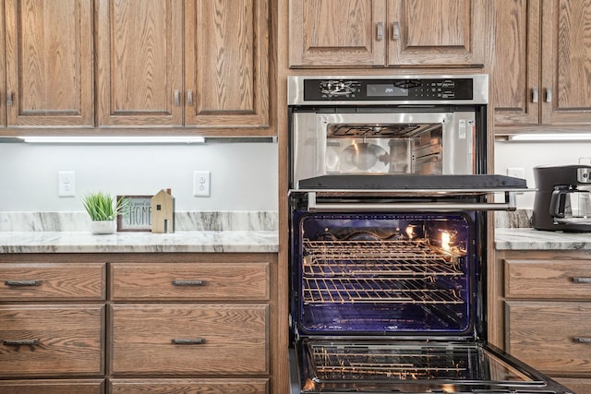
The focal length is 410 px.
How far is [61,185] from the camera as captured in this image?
7.35ft

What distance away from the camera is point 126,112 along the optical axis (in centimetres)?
190

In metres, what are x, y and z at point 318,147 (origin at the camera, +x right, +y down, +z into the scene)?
(0.08, -0.19, 1.54)

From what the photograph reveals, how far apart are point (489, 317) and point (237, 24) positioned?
5.30 ft

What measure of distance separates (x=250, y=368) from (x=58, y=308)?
76 centimetres

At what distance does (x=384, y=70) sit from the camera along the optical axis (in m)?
1.60

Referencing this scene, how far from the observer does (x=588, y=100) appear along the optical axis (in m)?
1.92

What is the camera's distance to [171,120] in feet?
6.28

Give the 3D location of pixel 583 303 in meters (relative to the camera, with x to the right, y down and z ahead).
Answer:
(1.09, 0.40, 1.56)

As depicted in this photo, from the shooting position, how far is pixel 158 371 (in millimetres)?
1574

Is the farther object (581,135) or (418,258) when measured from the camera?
(581,135)

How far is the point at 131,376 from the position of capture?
1574 millimetres

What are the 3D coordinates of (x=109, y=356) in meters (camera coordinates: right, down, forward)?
(-0.71, 0.61, 1.57)

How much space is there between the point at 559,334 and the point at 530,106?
1023mm

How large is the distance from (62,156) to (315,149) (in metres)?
1.52

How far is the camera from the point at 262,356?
5.18 feet

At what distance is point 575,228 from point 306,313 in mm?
1261

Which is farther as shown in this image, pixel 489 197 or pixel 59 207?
pixel 59 207

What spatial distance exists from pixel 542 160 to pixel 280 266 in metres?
1.62

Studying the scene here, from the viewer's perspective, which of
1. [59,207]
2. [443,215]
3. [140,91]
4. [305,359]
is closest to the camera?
[305,359]

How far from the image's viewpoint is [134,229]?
214 cm

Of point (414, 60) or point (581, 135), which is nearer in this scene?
point (414, 60)

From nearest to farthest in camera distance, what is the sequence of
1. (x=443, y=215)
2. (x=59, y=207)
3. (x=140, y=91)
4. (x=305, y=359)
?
(x=305, y=359) → (x=443, y=215) → (x=140, y=91) → (x=59, y=207)
